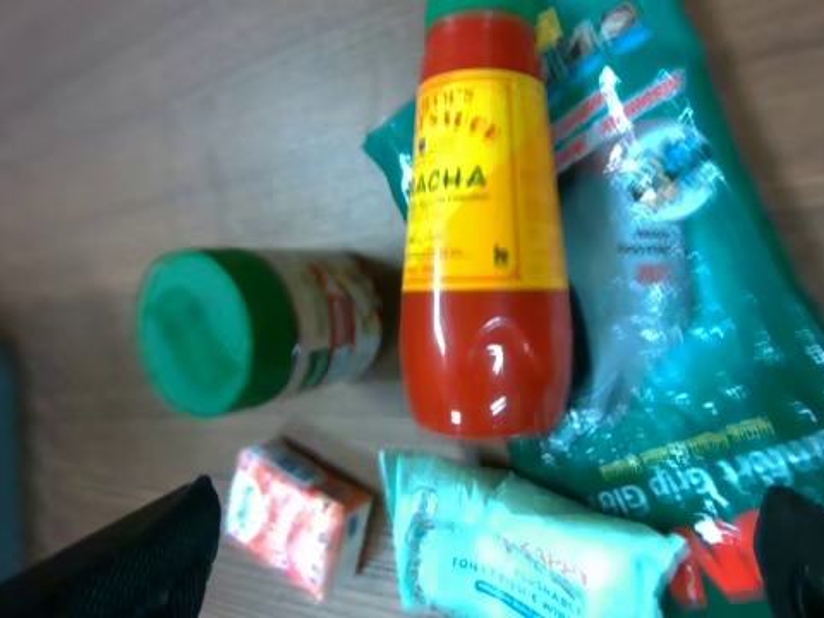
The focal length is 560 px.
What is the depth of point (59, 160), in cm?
38.0
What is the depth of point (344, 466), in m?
0.29
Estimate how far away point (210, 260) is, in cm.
20.0
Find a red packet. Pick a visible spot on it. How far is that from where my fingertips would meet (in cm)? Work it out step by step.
Where the fingertips would meet: at (486, 511), depth ≈ 9.5 cm
Red packet: at (296, 512), depth ≈ 26.7 cm
Forward = object depth - fingertip depth = 26.7 - 9.5 = 17.2 cm
Right of the fingertips ≈ -9.2 cm
Down from the fingertips ≈ 6.4 cm
Distance = √(forward² + right² + down²) = √(17.2² + (-9.2)² + 6.4²) = 20.5 cm
